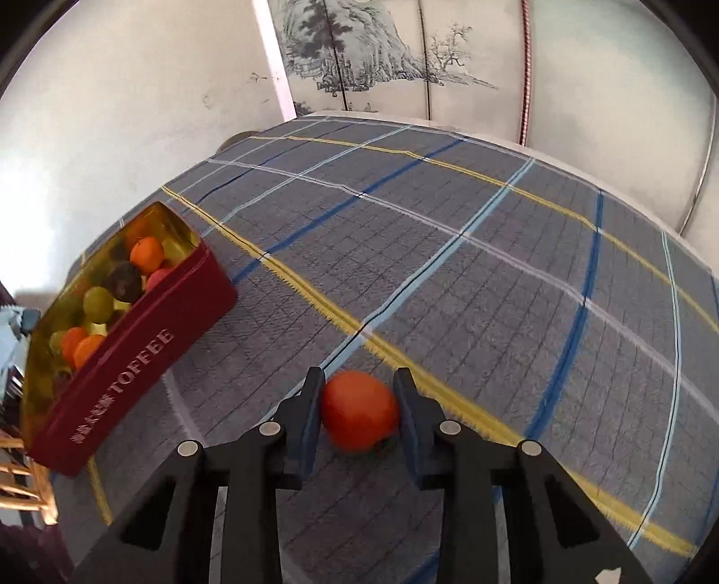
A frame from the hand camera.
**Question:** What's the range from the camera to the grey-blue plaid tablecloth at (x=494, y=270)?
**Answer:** Approx. 6.4 in.

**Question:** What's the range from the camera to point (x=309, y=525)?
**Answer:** Approx. 3.5 in.

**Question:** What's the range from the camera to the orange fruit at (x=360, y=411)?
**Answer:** Approx. 3.7 in.

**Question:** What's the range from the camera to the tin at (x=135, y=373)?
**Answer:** Approx. 5.1 in.

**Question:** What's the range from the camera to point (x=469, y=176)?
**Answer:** Approx. 9.7 in.

